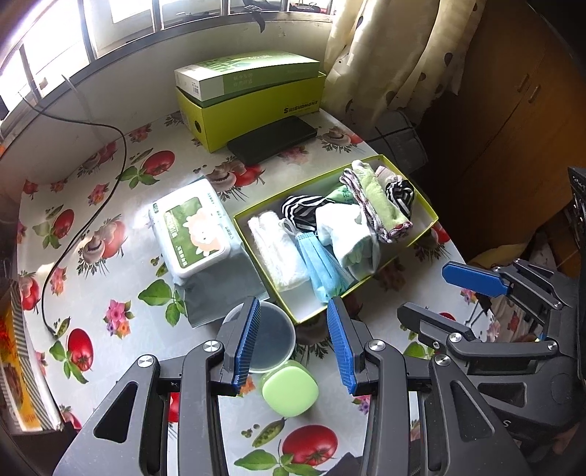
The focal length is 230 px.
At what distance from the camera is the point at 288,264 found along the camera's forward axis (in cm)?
26.5

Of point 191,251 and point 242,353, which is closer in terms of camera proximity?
point 242,353

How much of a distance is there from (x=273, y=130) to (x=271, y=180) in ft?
0.414

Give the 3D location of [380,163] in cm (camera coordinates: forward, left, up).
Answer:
(36.7, -16.1, 15.0)

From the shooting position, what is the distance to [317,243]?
0.269 m

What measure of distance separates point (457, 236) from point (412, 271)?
874 mm

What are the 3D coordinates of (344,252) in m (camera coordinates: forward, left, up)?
(0.227, -0.055, -0.007)

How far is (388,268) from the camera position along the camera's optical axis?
0.303m

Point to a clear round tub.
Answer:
(271, 340)

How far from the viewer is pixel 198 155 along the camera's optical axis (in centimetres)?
36.2

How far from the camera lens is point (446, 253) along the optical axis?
0.327m

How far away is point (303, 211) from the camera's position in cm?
28.9

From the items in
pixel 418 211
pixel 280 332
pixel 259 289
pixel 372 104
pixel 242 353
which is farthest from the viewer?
pixel 372 104

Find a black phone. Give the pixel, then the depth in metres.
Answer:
(272,139), 0.379 metres

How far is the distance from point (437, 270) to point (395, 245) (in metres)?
0.107

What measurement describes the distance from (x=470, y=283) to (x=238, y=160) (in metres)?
0.370

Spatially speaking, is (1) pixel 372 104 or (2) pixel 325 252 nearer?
(2) pixel 325 252

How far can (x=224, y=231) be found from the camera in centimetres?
23.3

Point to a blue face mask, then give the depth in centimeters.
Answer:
(322,267), 25.5 centimeters

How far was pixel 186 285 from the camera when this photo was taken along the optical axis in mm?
209

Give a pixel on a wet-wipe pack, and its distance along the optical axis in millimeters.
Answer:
[190,227], 227 millimeters

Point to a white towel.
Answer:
(275,248)

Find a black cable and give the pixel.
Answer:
(88,223)
